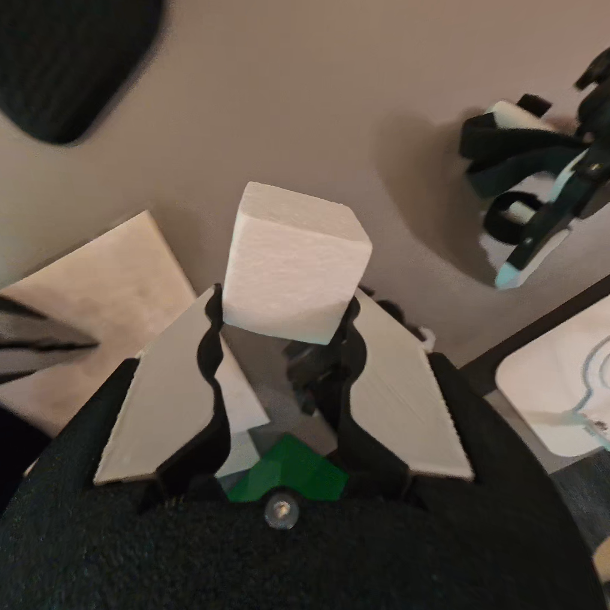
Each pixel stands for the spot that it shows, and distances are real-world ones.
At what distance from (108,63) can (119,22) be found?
0.098 feet

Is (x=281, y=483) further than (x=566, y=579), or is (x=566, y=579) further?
(x=281, y=483)

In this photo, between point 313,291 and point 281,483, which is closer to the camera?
point 313,291

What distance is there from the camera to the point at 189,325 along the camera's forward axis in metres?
0.102

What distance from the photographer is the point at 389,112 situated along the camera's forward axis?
10.78 inches

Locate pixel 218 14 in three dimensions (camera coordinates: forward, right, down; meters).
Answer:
(0.252, -0.072, -0.236)

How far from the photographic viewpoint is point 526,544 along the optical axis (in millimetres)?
52

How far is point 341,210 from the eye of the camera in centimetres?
13.3

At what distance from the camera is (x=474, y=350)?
1.118 feet

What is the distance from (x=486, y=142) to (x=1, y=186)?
446 mm

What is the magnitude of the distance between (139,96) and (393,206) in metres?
0.251

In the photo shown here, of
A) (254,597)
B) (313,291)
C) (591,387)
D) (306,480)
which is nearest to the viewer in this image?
(254,597)

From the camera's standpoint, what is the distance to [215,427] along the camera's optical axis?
0.068 metres

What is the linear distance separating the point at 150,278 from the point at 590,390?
1.610ft

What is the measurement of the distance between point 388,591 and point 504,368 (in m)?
0.365

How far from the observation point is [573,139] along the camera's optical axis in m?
0.212

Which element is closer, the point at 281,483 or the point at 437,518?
the point at 437,518

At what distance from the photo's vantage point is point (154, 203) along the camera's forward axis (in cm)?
29.6

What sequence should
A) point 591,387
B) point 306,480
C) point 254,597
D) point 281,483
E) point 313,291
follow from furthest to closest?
point 591,387 > point 306,480 > point 281,483 > point 313,291 > point 254,597

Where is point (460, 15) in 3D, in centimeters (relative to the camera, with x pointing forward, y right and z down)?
(25.4, 11.8, -22.3)

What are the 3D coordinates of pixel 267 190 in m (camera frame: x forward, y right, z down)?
(0.129, -0.017, -0.048)

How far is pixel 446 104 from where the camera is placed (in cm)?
27.2

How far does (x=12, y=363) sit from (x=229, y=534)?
0.352 meters
